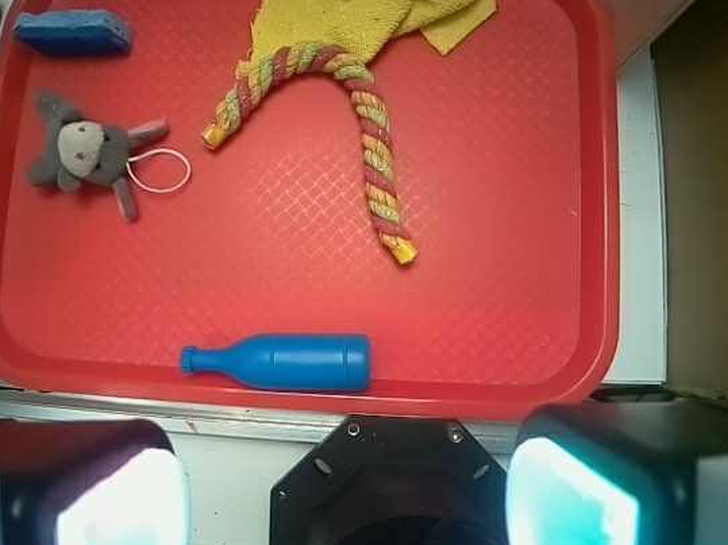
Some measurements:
Prompt: Distance from the yellow cloth located at (382, 4) to the red tray located at (517, 333), in mm? Answer in a sentence.
Response: I'd say 222 millimeters.

Prompt: dist the spot at pixel (646, 232) to the spot at pixel (153, 4), in mm? Tell me briefly.
Response: Somewhere around 369 millimeters.

Prompt: what depth is the spot at pixel (462, 449) at
I need it in mm. Tell me briefly.
Response: Somewhere near 251 millimeters.

